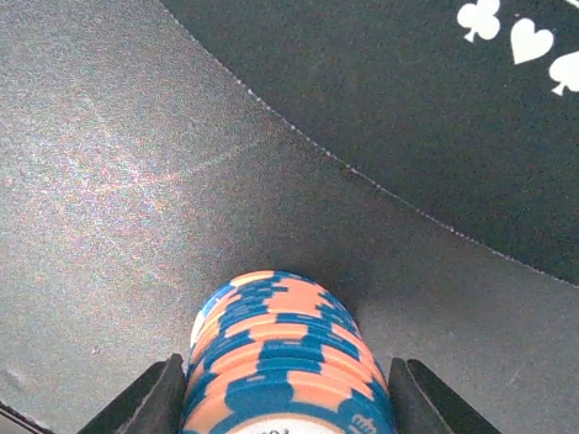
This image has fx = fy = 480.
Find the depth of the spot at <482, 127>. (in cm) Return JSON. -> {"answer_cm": 10.3}
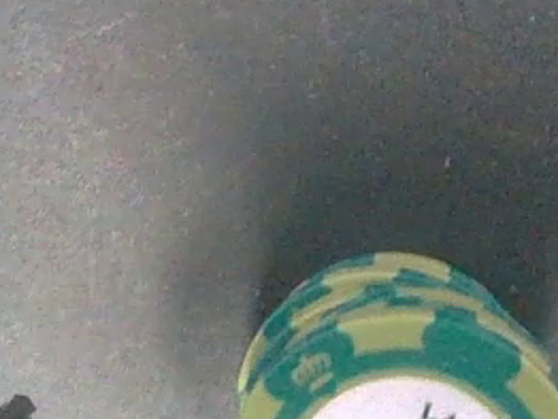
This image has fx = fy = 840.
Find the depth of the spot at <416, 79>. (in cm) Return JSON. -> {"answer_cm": 11.2}
